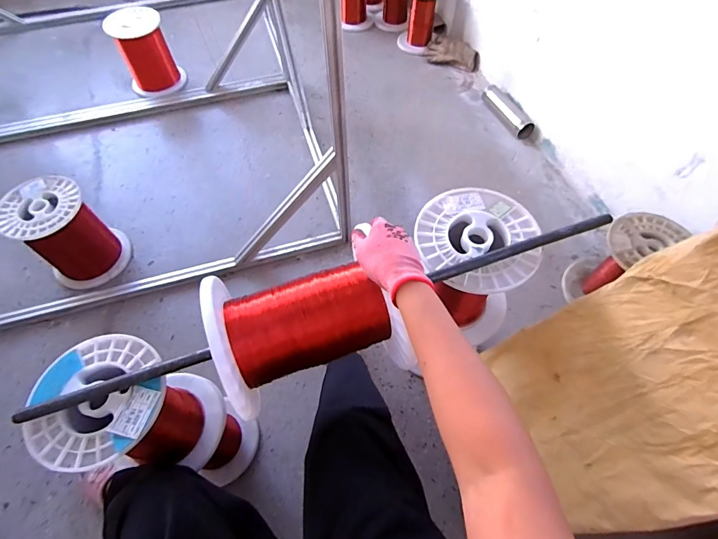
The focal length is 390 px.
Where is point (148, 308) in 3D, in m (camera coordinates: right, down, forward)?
(-0.572, 0.107, 1.049)

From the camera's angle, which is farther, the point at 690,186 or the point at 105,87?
the point at 105,87

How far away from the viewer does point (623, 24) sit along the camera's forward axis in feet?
3.298

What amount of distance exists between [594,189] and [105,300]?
1.424 m

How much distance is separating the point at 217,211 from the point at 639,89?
1.215m

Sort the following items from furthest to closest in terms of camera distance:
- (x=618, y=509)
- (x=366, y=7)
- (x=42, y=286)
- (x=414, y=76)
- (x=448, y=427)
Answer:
(x=366, y=7) → (x=414, y=76) → (x=42, y=286) → (x=618, y=509) → (x=448, y=427)

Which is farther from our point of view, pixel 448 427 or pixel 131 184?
pixel 131 184

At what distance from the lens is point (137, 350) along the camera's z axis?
1.749 feet

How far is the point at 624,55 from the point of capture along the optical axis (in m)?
1.024

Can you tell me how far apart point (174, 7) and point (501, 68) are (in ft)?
4.976

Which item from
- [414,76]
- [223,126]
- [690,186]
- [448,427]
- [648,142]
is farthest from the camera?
[414,76]

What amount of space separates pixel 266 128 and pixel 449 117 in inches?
26.20

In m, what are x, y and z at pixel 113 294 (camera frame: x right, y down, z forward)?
(-0.664, 0.067, 1.043)

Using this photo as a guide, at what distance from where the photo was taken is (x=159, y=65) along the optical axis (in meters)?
1.487

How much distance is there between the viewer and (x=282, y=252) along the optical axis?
1.117 m

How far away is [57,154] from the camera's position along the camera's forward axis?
1343 millimetres

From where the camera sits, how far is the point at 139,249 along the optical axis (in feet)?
3.765

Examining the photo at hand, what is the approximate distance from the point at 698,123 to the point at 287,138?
3.748 ft

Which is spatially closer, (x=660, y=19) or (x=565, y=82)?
(x=660, y=19)

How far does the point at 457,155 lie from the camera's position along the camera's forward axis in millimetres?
1347

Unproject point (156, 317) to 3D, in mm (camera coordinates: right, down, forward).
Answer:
(-546, 129, 1039)

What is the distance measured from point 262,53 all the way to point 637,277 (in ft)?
5.349

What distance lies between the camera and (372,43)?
1.721 metres
